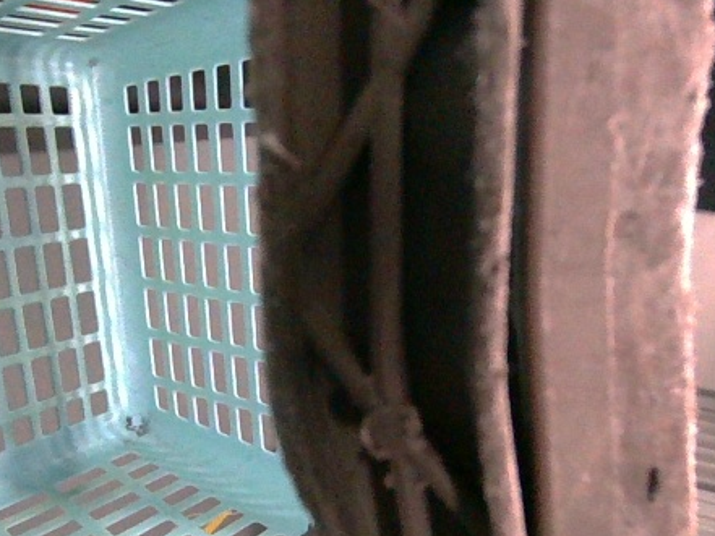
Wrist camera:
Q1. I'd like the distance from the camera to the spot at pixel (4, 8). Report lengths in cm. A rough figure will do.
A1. Roughly 26 cm.

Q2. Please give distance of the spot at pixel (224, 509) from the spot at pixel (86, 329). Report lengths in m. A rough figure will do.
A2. Best guess: 0.12 m.

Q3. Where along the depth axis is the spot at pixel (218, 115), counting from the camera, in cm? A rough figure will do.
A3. The depth is 30 cm.

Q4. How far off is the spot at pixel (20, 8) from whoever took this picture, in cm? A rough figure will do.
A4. Around 26 cm.

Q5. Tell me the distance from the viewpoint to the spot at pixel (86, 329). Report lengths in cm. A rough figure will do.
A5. 35 cm, roughly.

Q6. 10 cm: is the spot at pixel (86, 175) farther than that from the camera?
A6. Yes.

